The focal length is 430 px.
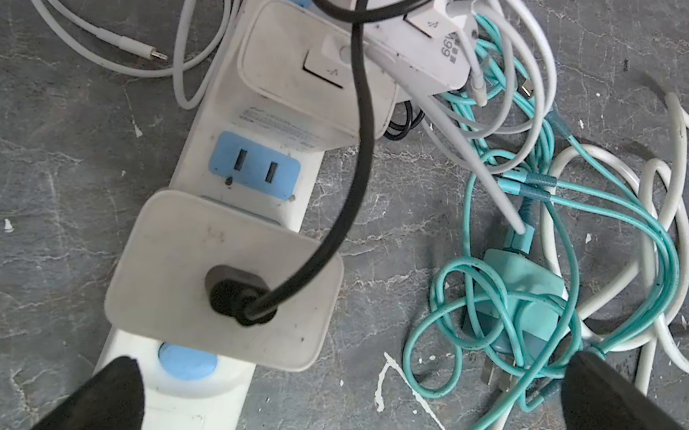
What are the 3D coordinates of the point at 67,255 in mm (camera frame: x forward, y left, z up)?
(172, 105, -13)

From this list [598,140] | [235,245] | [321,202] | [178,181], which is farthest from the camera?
[598,140]

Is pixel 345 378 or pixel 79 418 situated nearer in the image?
pixel 79 418

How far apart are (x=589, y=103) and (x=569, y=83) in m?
0.022

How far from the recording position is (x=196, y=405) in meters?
0.165

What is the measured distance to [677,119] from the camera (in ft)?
0.960

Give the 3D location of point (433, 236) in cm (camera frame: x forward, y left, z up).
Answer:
(23.5, -4.8, -0.9)

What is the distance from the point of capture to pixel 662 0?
307 mm

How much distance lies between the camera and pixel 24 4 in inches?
6.28

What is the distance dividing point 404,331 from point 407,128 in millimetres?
97

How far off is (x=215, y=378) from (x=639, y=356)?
0.918 ft

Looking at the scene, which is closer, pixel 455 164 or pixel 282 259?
pixel 282 259

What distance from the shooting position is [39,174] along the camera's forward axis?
0.546 feet

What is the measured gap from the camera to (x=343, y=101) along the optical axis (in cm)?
11.8

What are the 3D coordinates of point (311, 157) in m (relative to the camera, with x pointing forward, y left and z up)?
(0.178, 0.014, 0.023)

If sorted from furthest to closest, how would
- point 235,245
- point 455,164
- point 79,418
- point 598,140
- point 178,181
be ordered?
point 598,140, point 455,164, point 178,181, point 235,245, point 79,418

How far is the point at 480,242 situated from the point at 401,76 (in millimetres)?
136

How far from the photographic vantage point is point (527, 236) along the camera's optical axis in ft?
0.784

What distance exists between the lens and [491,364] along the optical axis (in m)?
0.252

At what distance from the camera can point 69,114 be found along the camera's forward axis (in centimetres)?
16.8

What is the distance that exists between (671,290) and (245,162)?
26.4cm

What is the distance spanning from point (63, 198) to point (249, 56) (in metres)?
0.108

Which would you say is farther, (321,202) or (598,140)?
(598,140)
